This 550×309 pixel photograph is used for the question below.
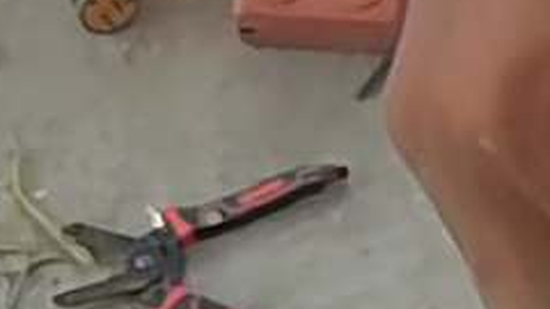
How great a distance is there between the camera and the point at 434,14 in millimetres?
204

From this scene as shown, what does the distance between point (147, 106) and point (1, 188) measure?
0.335 ft

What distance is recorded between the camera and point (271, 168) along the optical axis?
823 mm

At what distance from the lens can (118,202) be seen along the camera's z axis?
0.81 meters

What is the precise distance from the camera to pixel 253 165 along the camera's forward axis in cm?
82.6

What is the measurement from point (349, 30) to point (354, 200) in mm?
99

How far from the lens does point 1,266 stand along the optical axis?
30.88 inches

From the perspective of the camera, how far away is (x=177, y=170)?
0.82 meters

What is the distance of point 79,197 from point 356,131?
0.541 ft

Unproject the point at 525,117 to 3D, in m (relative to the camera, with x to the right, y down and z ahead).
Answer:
(0.032, -0.005, 0.185)

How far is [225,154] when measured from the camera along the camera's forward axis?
831 mm

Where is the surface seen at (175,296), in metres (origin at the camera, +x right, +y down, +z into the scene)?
(-0.053, 0.076, 0.765)

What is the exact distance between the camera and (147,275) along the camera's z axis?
77.1 cm

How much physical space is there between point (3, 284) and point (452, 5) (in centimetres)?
61.2

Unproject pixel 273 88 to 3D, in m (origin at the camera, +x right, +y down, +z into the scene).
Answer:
(-0.001, -0.040, 0.863)

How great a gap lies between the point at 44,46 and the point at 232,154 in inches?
5.61

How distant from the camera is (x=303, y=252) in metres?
0.79
